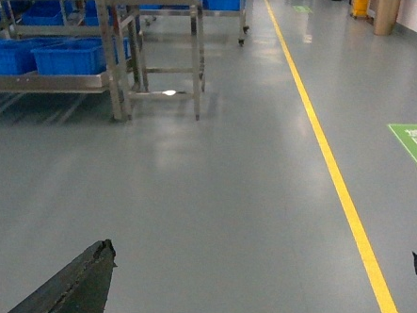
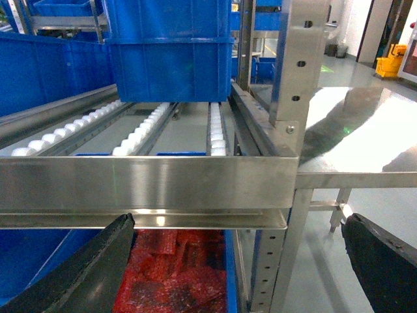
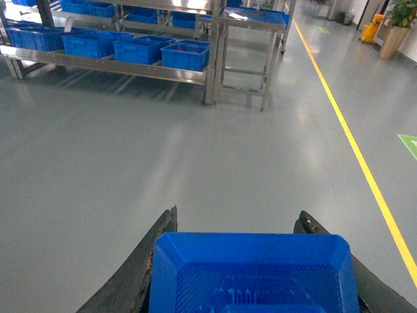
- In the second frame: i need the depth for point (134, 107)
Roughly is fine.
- It's roughly 3ft from the lens.
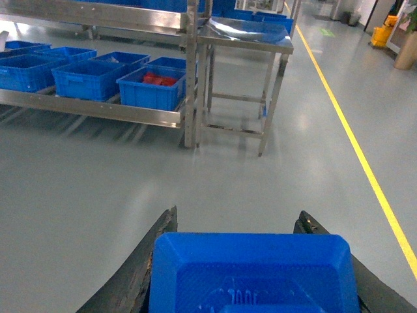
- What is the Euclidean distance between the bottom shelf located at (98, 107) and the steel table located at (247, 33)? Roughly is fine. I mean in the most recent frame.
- Approximately 3ft.
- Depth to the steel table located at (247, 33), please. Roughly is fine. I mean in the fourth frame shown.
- 5ft or so.
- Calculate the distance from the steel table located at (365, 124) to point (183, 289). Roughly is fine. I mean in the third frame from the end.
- About 2ft apart.
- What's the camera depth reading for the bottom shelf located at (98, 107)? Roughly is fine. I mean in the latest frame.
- Estimated at 5ft.
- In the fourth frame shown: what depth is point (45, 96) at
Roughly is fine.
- I'd estimate 5ft.
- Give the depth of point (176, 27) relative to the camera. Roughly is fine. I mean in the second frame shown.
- I'd estimate 2ft.
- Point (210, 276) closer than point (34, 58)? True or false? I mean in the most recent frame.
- True
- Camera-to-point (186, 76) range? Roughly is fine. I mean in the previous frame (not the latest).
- Estimated at 7ft.
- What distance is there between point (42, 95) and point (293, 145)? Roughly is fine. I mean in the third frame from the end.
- 2ft
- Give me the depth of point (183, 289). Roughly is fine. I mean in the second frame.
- Looks like 2ft.
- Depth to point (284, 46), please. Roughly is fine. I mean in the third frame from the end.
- That's 1ft.
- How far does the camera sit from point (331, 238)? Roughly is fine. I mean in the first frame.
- It's 5ft away.
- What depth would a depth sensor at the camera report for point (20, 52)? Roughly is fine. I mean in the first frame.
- I'd say 8ft.
